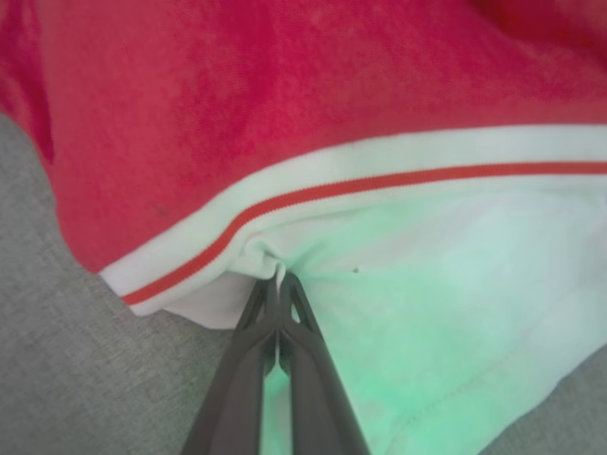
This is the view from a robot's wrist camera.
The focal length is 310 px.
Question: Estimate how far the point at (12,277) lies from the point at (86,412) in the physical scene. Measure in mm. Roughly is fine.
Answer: Roughly 47 mm

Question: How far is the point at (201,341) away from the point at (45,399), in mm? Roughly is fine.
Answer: Roughly 53 mm

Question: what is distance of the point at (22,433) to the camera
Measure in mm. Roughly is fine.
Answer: Roughly 84 mm

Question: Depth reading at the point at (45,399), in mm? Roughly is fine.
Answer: Roughly 85 mm

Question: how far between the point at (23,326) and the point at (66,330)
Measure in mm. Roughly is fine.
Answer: Roughly 14 mm

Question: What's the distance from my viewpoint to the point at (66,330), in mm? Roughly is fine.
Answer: Roughly 86 mm

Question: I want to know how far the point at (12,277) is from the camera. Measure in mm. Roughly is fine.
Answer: Roughly 85 mm

